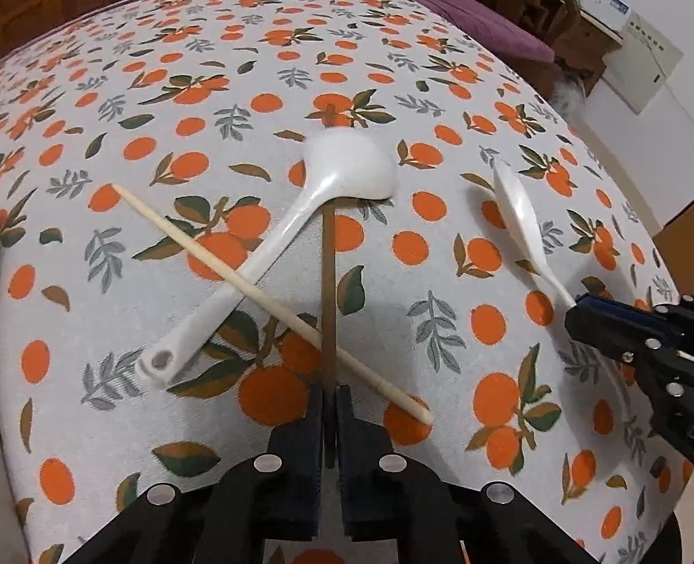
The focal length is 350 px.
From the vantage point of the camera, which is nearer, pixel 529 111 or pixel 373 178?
pixel 373 178

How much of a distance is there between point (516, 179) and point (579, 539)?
0.646 ft

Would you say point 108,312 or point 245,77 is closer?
point 108,312

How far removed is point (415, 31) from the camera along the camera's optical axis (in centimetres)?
32.2

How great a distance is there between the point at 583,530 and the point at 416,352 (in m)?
0.14

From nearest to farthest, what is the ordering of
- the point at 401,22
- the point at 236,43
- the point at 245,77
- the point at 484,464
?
the point at 484,464 < the point at 245,77 < the point at 236,43 < the point at 401,22

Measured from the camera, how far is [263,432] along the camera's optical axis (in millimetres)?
120

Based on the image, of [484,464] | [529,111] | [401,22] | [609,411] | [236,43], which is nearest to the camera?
[484,464]

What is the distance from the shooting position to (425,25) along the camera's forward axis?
1.124 ft

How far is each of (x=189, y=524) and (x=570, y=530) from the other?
7.07 inches

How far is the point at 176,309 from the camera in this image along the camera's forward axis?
135mm

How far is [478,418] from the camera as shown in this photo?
0.447 ft

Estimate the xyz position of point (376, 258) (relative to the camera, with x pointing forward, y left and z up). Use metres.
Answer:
(0.163, -0.014, 0.011)

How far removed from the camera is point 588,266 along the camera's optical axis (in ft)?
0.64

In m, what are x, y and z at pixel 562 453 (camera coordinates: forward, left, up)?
(0.134, -0.112, -0.084)

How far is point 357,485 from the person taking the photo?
0.235ft

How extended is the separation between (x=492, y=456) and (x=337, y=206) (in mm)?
141

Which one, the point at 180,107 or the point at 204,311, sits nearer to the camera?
the point at 204,311

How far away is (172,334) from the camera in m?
0.13

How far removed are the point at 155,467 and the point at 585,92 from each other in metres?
1.87

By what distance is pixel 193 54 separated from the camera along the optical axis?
234mm

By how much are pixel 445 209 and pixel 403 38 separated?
25.1cm

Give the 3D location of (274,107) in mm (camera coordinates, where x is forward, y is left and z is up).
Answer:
(205, 46, 117)
